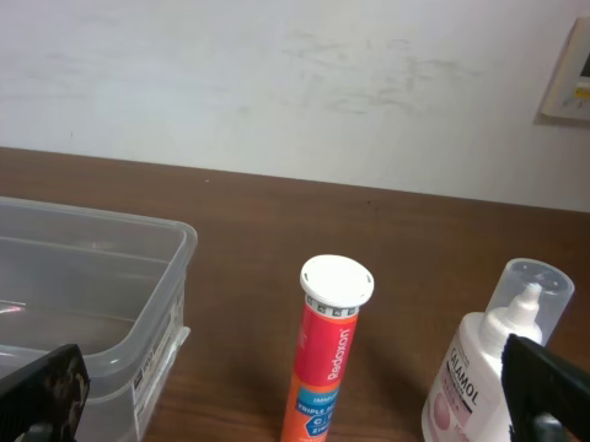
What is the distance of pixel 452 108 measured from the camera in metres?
0.569

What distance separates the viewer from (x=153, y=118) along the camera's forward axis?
59.1 cm

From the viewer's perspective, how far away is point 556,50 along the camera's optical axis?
0.527 metres

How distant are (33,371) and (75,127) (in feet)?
2.058

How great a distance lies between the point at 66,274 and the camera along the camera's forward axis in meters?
0.307

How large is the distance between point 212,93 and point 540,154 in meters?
0.488

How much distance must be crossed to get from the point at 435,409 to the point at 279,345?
0.413 ft

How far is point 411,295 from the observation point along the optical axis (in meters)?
0.408

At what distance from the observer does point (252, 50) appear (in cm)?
54.3

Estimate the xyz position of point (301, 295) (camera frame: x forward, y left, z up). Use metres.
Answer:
(0.386, -0.006, -0.072)

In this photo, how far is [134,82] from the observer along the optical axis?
0.567m

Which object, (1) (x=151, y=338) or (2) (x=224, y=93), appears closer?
(1) (x=151, y=338)

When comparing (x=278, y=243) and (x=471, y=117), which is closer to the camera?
(x=278, y=243)

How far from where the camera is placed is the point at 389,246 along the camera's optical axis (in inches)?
19.21

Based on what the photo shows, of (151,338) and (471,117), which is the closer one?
(151,338)

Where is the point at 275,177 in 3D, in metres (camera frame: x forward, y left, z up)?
(0.629, 0.031, 0.069)

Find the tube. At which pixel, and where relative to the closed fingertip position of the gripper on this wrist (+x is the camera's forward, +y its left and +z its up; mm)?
(325, 356), offset (101, -19, -32)

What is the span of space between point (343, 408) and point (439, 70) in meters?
0.455
